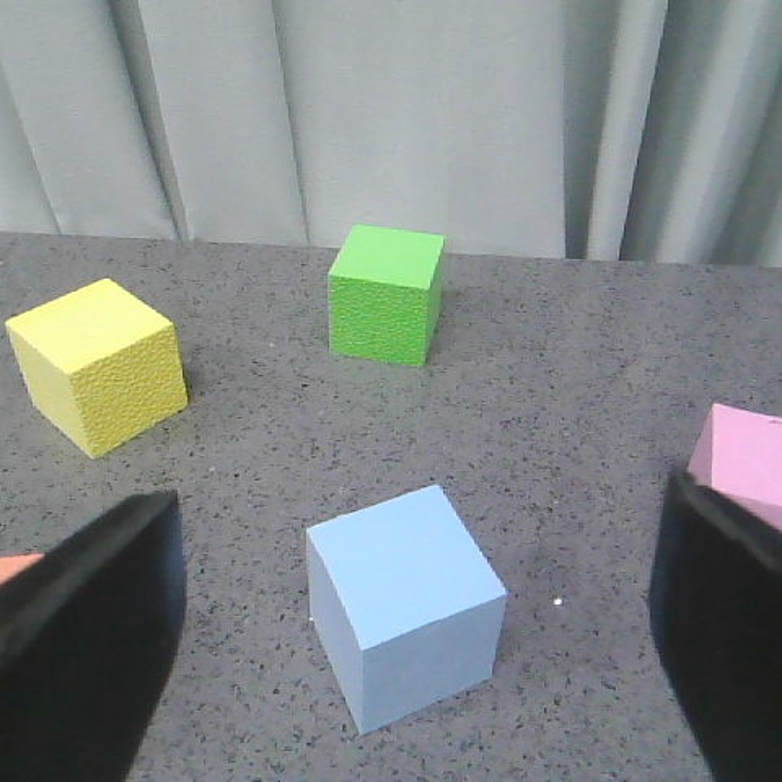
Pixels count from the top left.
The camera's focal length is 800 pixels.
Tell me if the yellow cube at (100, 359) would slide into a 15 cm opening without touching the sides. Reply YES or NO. YES
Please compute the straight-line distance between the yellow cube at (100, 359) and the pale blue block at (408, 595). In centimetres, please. 20.2 cm
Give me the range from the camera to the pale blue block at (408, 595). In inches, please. 11.7 in
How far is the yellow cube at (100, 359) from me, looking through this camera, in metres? 0.397 m
